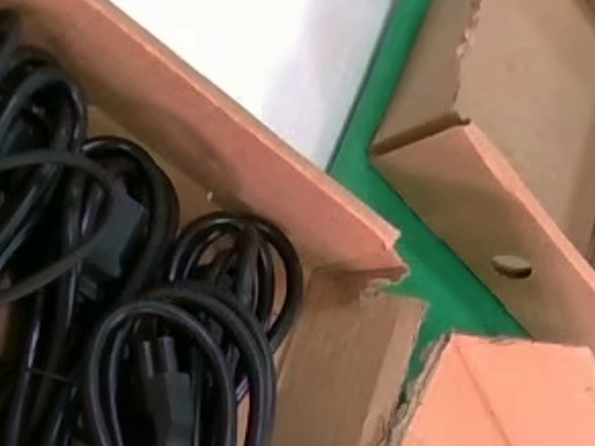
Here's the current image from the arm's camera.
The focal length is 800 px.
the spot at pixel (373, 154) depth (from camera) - 0.387 m
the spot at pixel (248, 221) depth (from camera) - 0.307 m
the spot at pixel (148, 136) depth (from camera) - 0.305 m
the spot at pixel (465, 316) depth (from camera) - 0.413 m
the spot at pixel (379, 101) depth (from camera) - 0.409 m
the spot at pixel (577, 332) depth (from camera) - 0.427 m
